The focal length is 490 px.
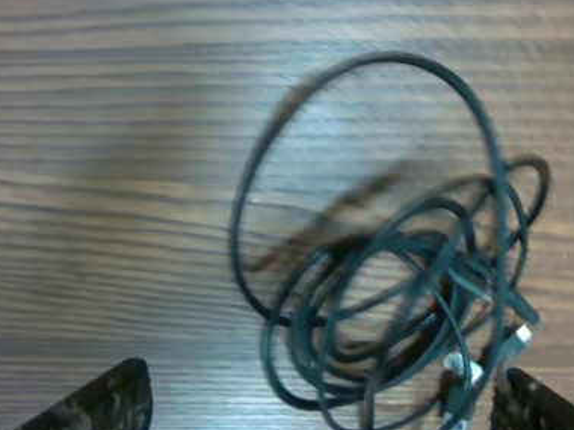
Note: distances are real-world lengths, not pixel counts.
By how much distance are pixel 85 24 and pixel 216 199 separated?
90 millimetres

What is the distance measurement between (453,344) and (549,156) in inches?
4.38

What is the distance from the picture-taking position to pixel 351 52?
0.224 metres

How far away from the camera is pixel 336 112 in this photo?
22.8 cm

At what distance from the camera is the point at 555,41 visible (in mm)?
236

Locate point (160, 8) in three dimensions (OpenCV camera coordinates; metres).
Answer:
(-0.053, -0.087, 0.212)

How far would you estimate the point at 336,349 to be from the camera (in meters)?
0.245

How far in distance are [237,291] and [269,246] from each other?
2.6 cm

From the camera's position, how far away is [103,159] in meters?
0.218

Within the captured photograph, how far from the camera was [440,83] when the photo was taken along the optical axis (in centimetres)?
23.2

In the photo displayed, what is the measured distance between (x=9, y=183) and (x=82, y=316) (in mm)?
65

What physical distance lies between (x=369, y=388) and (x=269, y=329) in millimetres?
61

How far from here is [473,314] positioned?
254mm

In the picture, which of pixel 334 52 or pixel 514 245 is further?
pixel 514 245

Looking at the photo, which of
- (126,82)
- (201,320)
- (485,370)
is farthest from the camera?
(485,370)

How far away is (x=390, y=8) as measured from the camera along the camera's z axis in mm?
223

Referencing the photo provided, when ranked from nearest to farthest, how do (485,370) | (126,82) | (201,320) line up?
1. (126,82)
2. (201,320)
3. (485,370)

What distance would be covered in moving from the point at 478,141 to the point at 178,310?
16.7cm

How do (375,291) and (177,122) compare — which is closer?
(177,122)

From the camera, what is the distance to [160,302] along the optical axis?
231mm

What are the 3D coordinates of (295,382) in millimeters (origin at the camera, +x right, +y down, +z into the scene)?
(5, 84, 246)

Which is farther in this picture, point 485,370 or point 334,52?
point 485,370

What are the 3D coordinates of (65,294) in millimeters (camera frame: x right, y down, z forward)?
(-97, 35, 225)
